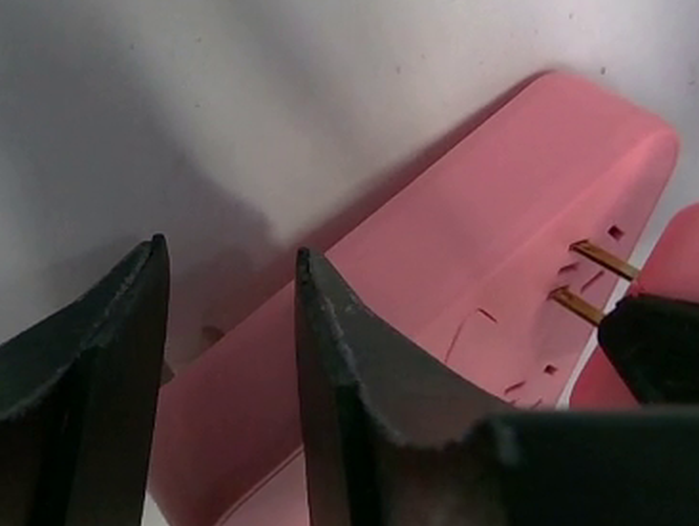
lateral correction for the pink triangular socket block at [461, 257]: Right.
the pink triangular socket block at [461, 257] distance from viewpoint: 5.8 inches.
